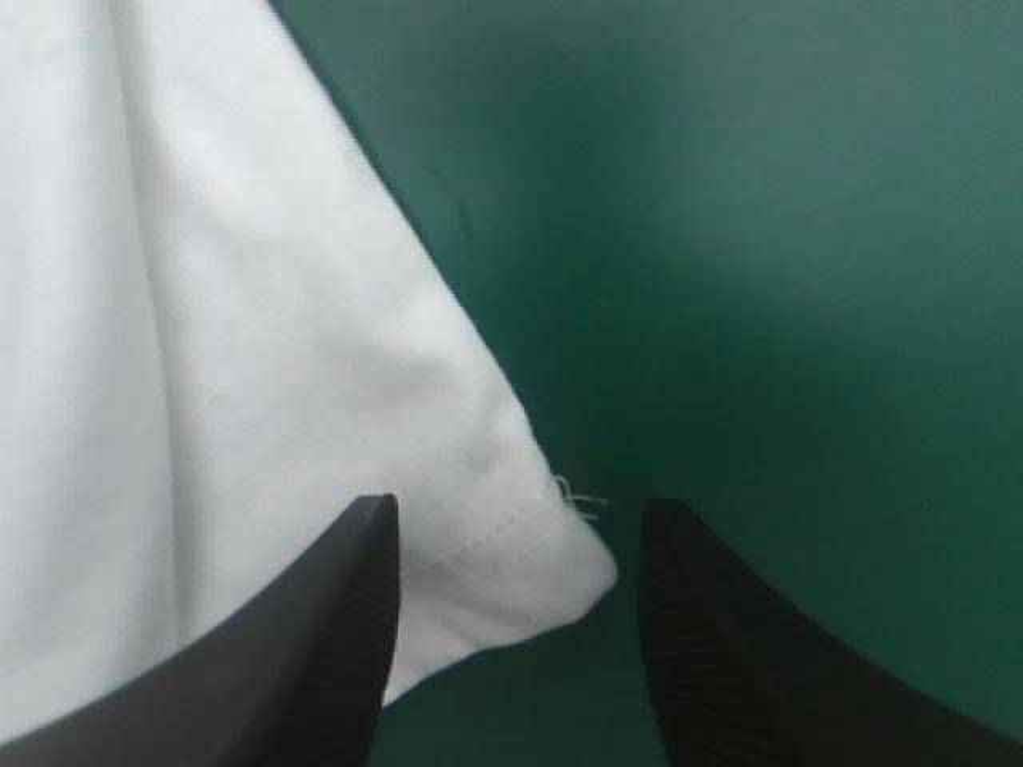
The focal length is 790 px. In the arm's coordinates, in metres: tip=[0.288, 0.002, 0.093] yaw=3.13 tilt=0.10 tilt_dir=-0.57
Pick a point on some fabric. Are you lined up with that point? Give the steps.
Fabric: pixel (240, 352)
Where the gripper would land: (521, 530)
Offset right in the picture ~ -0.046 m
Offset up in the picture ~ 0.027 m
Picture right, in the arm's axes = (cos(yaw), sin(yaw)) = (cos(3.13), sin(3.13)) = (-1.000, 0.012)
Picture up, in the arm's axes = (-sin(yaw), cos(yaw)) = (-0.012, -1.000)
Move = offset right * picture right + offset up * picture up = -0.046 * (-1.000, 0.012) + 0.027 * (-0.012, -1.000) = (0.046, -0.028) m
Goal = tip + move = (0.288, 0.002) + (0.046, -0.028) = (0.334, -0.026) m
Distance to move = sqrt(0.046**2 + (-0.028)**2) = 0.054 m
Lined up (within 0.02 m)? 0.054 >= 0.02, so no
